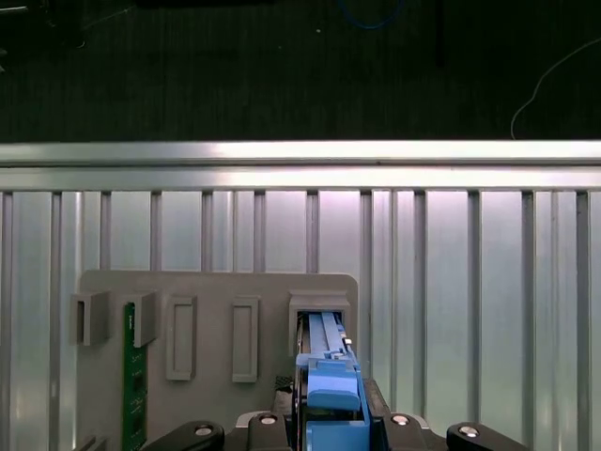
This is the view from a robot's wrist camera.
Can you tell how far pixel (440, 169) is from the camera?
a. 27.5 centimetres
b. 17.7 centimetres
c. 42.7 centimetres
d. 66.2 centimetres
a. 27.5 centimetres
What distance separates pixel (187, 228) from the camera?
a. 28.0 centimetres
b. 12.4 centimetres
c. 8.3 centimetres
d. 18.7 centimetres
a. 28.0 centimetres
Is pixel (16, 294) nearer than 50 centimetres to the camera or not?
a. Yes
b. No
a. Yes
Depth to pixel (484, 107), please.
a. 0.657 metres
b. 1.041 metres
b. 1.041 metres
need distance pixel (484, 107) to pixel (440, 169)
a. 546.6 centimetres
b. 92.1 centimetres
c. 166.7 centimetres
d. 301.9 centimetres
b. 92.1 centimetres
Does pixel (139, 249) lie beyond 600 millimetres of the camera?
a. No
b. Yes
a. No
